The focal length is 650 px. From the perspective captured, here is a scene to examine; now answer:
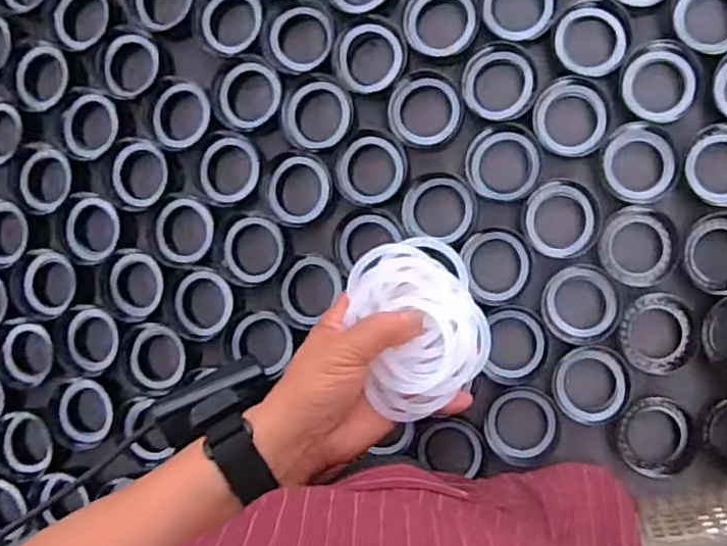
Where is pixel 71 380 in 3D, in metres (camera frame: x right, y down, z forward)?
(-0.287, 0.109, 0.711)

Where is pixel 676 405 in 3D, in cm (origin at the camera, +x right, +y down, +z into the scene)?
(27.6, 11.7, 53.2)

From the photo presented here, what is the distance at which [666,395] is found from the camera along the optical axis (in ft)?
1.756

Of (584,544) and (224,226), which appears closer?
(584,544)

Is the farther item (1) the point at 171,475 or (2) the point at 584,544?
(2) the point at 584,544

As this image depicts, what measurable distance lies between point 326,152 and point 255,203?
0.092 m

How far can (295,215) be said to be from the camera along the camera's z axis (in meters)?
0.629

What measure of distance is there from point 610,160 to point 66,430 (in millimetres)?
600

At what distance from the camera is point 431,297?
40.8 cm

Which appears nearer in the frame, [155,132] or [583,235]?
[583,235]

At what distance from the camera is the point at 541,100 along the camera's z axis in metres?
0.553

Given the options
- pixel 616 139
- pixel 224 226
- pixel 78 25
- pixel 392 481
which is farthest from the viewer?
pixel 78 25

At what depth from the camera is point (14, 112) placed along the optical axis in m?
0.756

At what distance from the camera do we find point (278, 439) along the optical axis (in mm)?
393

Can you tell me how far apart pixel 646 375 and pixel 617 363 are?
0.030 metres

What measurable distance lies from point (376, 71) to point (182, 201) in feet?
0.735

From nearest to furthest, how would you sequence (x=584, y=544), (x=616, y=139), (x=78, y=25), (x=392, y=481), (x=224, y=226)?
1. (x=392, y=481)
2. (x=584, y=544)
3. (x=616, y=139)
4. (x=224, y=226)
5. (x=78, y=25)

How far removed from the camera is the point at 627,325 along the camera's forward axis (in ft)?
1.774

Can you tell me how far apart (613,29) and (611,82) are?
0.047 meters

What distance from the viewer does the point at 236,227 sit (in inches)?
25.46

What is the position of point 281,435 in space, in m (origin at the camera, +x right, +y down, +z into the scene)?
(-0.046, 0.096, 0.394)

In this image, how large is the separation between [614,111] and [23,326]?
615 millimetres

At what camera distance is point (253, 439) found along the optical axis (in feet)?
1.275
